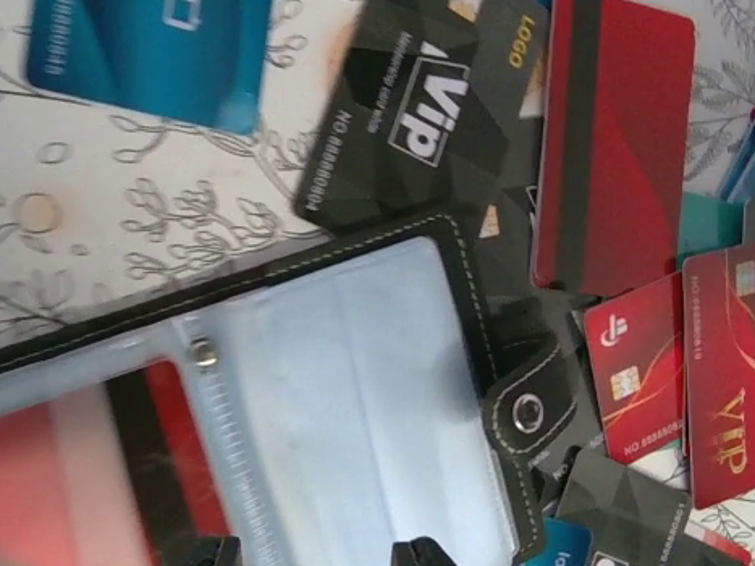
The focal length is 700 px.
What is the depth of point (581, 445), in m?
0.213
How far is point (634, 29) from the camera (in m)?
0.211
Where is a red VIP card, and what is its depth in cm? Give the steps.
Location: (744, 282)
Edge pixels: (742, 246), (750, 488)
Size in pixels = sqrt((750 - 742)**2 + (488 - 246)**2) = 242 px
Physical size ~ 8.4 cm
Distance = focal length * physical size / size in pixels = 700 * 8.4 / 242 = 24.3 cm
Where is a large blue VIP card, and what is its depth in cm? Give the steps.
Location: (149, 4)
Edge pixels: (34, 7), (265, 35)
Size in pixels = sqrt((265 - 34)**2 + (35 - 7)**2) = 233 px
Physical size ~ 5.3 cm
Distance = focal length * physical size / size in pixels = 700 * 5.3 / 233 = 15.9 cm
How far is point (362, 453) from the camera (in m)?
0.175
